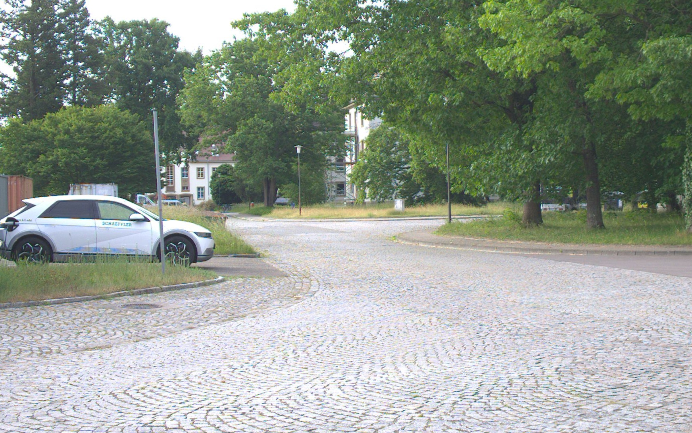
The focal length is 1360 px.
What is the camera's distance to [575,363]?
475 inches

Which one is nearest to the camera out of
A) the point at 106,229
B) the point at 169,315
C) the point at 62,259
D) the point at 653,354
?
the point at 653,354

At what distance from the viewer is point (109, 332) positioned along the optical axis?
17084 millimetres

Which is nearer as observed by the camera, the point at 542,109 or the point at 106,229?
the point at 106,229

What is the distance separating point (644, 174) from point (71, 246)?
81.1ft

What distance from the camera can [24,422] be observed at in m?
9.33

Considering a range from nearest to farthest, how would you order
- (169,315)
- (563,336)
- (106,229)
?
(563,336), (169,315), (106,229)

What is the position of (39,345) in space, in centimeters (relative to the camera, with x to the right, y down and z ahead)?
(-356, 149, 1575)

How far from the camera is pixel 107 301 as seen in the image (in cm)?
2113

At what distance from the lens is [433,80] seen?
154 ft

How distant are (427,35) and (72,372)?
1123 inches

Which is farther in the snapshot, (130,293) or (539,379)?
(130,293)

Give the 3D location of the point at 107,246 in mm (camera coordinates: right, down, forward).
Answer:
(-5011, 627, 28573)

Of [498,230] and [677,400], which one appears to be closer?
[677,400]

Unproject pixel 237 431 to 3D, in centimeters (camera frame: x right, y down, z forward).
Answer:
(-69, 137, 870)

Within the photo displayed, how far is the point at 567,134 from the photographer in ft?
132

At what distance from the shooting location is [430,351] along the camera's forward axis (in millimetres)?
13024

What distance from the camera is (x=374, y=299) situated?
20.8 meters

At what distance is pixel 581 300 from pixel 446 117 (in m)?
24.1

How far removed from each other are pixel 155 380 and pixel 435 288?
11.7 meters

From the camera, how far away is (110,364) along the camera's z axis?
1315 cm

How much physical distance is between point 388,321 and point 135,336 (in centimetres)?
309

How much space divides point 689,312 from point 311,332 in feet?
15.7
